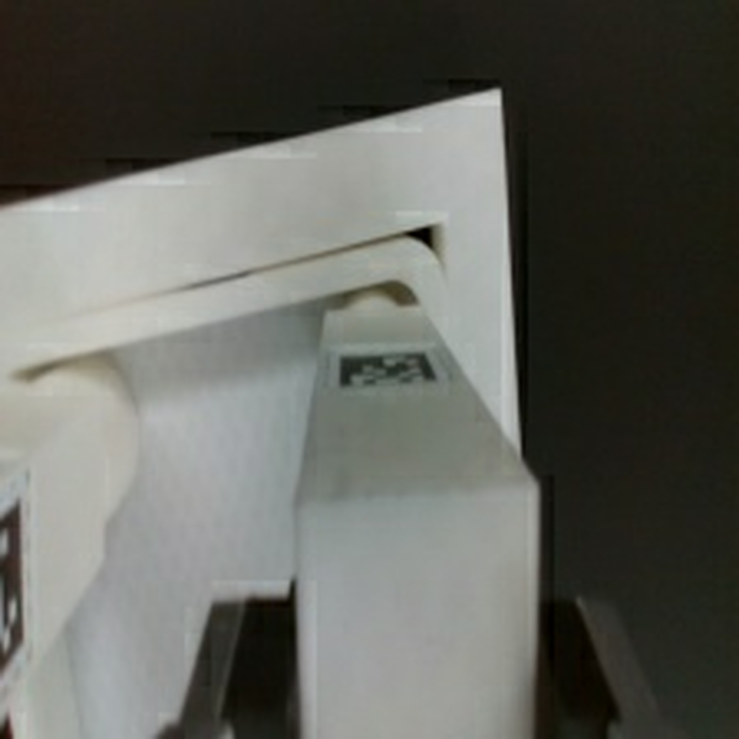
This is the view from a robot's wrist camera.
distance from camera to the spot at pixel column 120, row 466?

18.0 centimetres

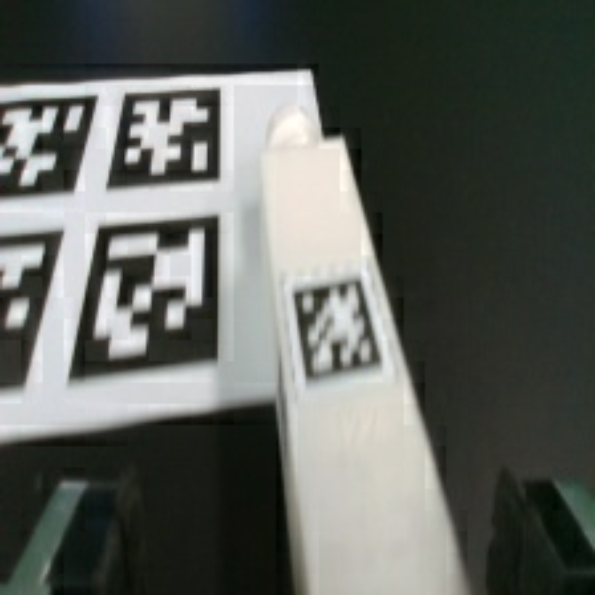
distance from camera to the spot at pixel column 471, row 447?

13.0 centimetres

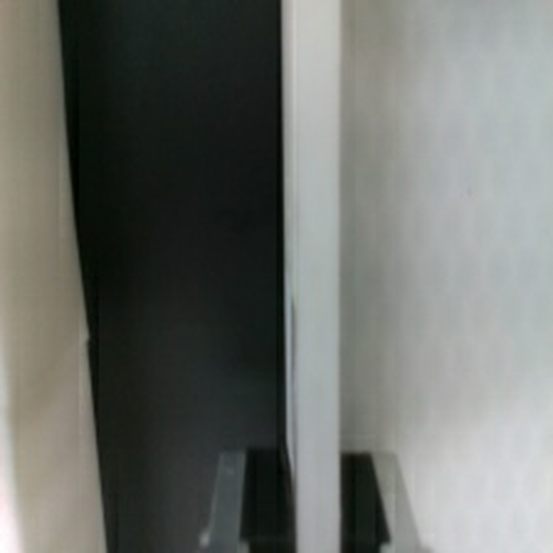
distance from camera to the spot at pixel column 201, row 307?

10.3 centimetres

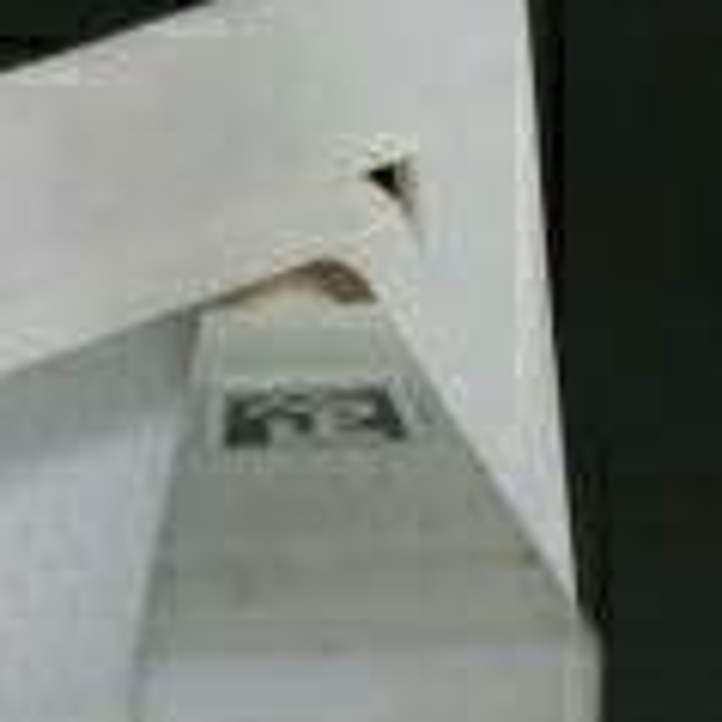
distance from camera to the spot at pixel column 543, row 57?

19.2 centimetres

